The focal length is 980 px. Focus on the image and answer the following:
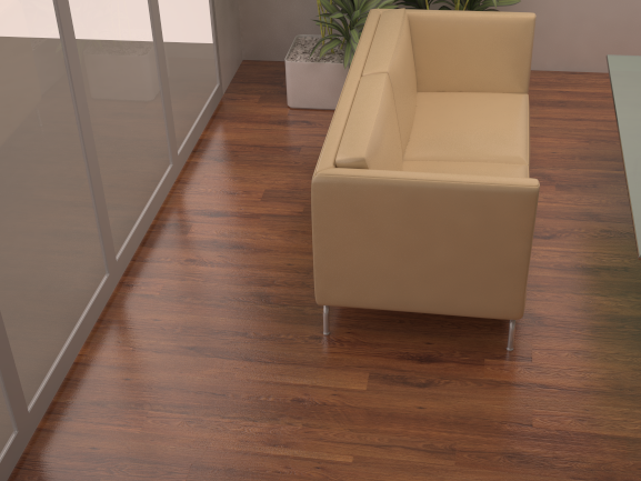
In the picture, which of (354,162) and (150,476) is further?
(354,162)

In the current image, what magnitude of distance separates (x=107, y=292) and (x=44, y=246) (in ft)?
2.31

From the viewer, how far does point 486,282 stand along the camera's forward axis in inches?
155

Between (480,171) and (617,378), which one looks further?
(480,171)

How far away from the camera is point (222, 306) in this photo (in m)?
4.44

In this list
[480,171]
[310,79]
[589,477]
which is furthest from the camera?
[310,79]

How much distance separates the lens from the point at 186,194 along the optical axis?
5.27 m

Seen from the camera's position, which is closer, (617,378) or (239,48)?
(617,378)

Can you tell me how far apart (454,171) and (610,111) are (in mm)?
1809

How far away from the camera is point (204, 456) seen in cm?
366

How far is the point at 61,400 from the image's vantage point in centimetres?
394

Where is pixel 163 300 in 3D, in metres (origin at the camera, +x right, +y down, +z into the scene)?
(-0.72, 0.28, 4.48)

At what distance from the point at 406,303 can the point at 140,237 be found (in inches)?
58.9

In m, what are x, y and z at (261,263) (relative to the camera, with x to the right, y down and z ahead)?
(-0.28, 0.11, 4.71)

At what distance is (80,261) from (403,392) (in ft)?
4.80

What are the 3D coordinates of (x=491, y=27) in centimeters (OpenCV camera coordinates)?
(88, -109, 512)

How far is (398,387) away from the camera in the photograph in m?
3.96

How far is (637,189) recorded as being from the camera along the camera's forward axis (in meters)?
4.09

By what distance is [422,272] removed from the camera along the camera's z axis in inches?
156

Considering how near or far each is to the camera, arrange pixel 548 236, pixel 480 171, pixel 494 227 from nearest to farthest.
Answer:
pixel 494 227 → pixel 480 171 → pixel 548 236

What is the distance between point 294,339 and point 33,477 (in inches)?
48.6

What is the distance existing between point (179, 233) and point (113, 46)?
1.03 meters

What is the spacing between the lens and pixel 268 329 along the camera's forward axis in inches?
169
